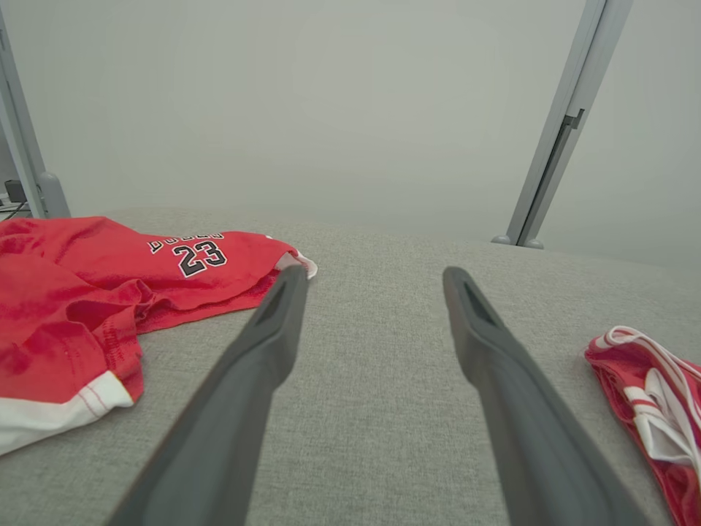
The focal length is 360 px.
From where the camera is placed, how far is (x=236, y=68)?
0.629 m

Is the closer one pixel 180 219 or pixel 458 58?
pixel 180 219

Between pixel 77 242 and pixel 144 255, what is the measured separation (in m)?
0.055

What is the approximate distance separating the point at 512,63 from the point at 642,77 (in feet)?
0.727

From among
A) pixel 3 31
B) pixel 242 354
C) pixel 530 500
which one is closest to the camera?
pixel 530 500

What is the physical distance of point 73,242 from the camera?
0.298 m

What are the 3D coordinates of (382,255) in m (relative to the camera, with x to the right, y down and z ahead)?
(0.034, -0.008, 0.377)

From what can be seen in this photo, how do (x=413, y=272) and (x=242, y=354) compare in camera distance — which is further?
(x=413, y=272)

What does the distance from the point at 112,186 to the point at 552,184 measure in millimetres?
904

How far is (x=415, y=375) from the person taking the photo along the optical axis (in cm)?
23.7

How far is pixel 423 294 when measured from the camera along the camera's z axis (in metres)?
0.314

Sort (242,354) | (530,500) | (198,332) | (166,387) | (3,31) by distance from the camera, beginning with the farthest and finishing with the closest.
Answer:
1. (3,31)
2. (198,332)
3. (166,387)
4. (242,354)
5. (530,500)

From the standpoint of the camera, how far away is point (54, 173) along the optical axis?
2.621ft

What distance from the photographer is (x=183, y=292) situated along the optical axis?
293 mm

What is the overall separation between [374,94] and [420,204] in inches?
8.88

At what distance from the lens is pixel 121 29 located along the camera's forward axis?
62.1cm

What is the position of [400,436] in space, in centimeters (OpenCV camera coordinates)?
(2.9, 9.9, 20.3)

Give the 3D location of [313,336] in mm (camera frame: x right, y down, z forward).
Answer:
(-26, 53, 263)

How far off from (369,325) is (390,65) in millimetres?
496

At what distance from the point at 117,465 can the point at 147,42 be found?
0.693 m

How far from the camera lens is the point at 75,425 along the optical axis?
193mm

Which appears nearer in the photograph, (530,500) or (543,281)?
(530,500)

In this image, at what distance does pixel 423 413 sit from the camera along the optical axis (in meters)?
0.215
